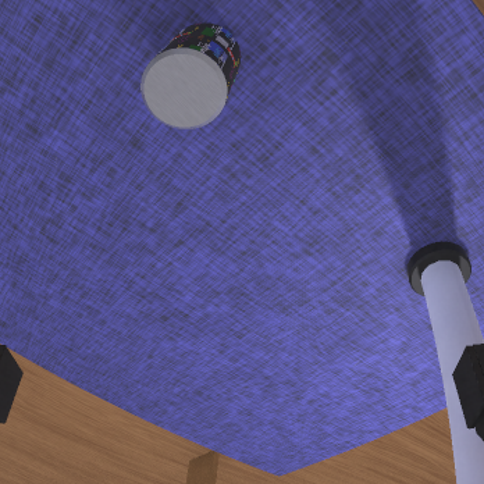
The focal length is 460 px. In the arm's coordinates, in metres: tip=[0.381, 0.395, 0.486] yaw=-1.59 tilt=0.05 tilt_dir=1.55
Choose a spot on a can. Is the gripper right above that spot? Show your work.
Can: pixel (191, 77)
Where the gripper would land: (282, 12)
Error right in the picture ≈ -0.069 m
Error up in the picture ≈ -0.033 m
Picture right, in the arm's axes = (cos(yaw), sin(yaw)) = (cos(-1.59), sin(-1.59)) = (-0.019, -1.000)
Picture up, in the arm's axes = (-sin(yaw), cos(yaw)) = (1.000, -0.019)
Move = error right × picture right + error up × picture up = -0.069 × (-0.019, -1.000) + (-0.033) × (1.000, -0.019) = (-0.032, 0.070) m
Goal = tip + move = (0.381, 0.395) + (-0.032, 0.070) = (0.349, 0.465) m
Length of the move = √((-0.032)² + 0.070²) = 0.077 m
Lined up (within 0.02 m)? 0.077 ≥ 0.02, so no
